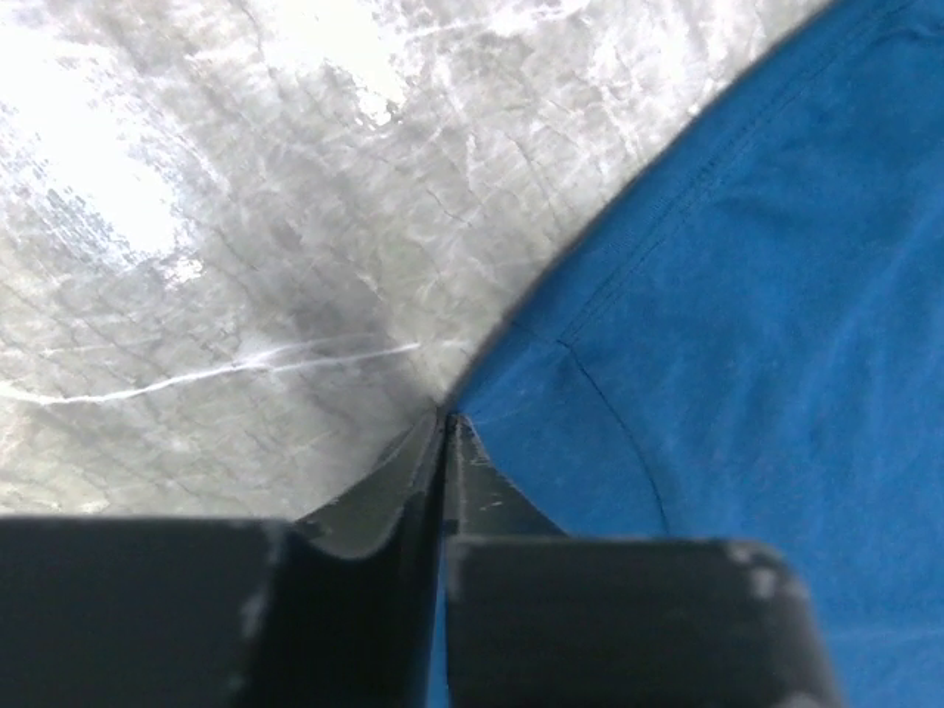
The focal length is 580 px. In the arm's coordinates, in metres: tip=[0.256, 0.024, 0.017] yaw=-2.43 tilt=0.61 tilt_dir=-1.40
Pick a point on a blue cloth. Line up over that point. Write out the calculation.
Blue cloth: at (726, 369)
Spot straight below the gripper: (437, 412)
Offset right in the image ~ 0.090 m
Offset up in the image ~ 0.005 m
Image right, in the arm's axes = (cos(yaw), sin(yaw)) = (cos(-2.43), sin(-2.43)) = (-0.757, -0.653)
Image up, in the arm's axes = (-sin(yaw), cos(yaw)) = (0.653, -0.757)
Move = offset right * image right + offset up * image up = 0.090 * (-0.757, -0.653) + 0.005 * (0.653, -0.757) = (-0.065, -0.063) m
New position = tip + move = (0.256, 0.024) + (-0.065, -0.063) = (0.191, -0.039) m
Distance to move = sqrt((-0.065)**2 + (-0.063)**2) = 0.091 m
Lined up before the move (within 0.02 m)? 0.091 >= 0.02, so no
